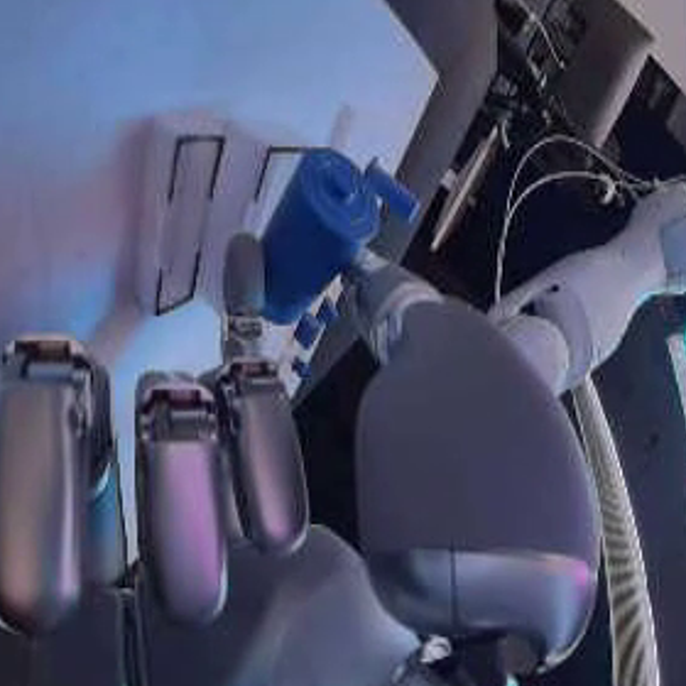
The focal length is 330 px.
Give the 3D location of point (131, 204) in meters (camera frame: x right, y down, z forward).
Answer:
(-0.064, -0.035, 0.084)

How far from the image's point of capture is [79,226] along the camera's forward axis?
7.1cm

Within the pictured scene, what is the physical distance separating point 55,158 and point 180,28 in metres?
0.043

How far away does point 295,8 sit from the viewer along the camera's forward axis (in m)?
0.094

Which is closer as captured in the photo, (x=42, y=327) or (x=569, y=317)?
(x=42, y=327)

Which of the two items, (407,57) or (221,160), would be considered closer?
(221,160)

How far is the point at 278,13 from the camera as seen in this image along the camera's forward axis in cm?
9.0

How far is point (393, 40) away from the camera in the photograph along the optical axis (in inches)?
6.36

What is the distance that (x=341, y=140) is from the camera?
177mm

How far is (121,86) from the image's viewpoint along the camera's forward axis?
61mm

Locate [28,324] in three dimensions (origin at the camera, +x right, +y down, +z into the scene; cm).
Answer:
(-9.2, -0.4, 6.8)

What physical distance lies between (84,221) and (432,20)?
24.4cm

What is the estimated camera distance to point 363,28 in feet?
0.437

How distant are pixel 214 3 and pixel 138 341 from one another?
10.5 cm

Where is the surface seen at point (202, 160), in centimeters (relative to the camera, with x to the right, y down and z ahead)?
(-4.1, -4.4, 8.7)

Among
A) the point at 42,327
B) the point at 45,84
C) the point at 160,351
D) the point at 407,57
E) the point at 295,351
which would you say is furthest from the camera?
the point at 295,351

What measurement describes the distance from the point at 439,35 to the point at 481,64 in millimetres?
254

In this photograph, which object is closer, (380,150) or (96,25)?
(96,25)

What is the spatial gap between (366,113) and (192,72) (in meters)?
0.131

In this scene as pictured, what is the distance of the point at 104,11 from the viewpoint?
1.83 inches

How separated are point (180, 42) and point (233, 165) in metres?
0.036

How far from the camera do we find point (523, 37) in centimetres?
100.1

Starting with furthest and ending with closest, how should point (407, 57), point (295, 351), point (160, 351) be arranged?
point (295, 351) > point (407, 57) > point (160, 351)
